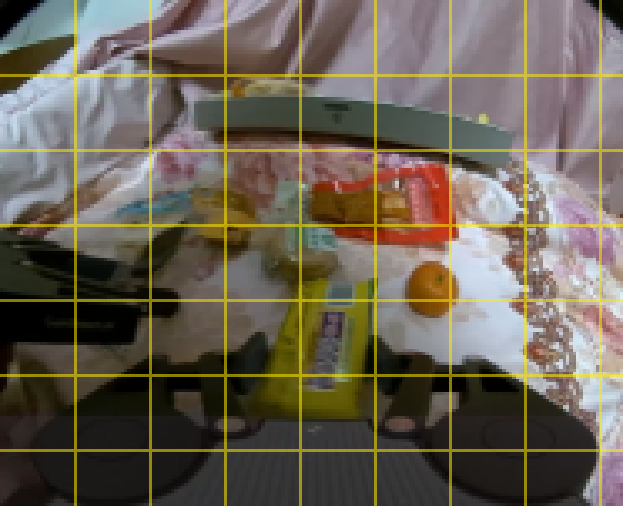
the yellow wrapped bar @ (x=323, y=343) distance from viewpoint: 13 cm.
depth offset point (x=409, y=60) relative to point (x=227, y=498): 38 cm.
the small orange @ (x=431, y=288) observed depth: 17 cm.
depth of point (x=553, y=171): 27 cm.
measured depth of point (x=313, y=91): 50 cm.
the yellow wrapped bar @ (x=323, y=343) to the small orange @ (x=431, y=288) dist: 8 cm.
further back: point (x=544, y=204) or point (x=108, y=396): Point (x=544, y=204).
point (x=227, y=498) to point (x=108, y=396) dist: 4 cm.
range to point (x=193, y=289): 19 cm.
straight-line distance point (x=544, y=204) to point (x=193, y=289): 31 cm.
